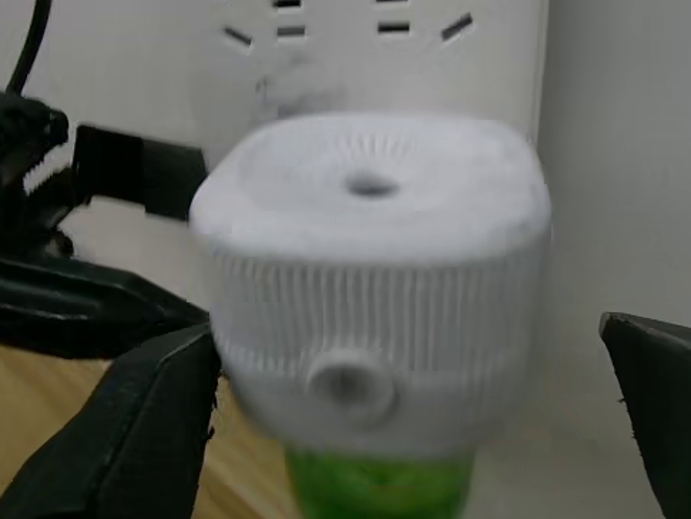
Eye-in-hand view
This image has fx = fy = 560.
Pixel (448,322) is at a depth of 2.9 inches.
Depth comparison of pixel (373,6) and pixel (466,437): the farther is pixel (373,6).
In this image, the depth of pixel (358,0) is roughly 5.1 inches.
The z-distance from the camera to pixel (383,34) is 5.1 inches.
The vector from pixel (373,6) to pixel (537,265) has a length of 3.2 inches.
